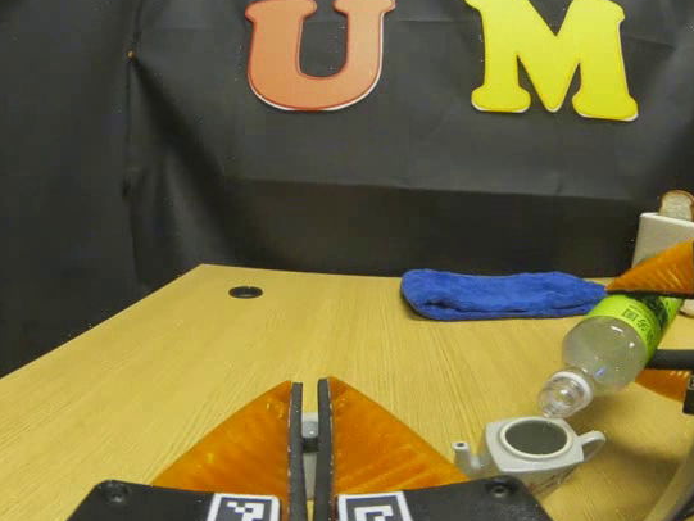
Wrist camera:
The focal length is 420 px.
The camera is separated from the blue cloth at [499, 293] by 23.8 inches.
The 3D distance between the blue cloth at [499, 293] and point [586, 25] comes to 24.5 inches.
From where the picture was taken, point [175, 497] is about 2.7 inches away.
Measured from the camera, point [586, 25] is 22.6 inches away.
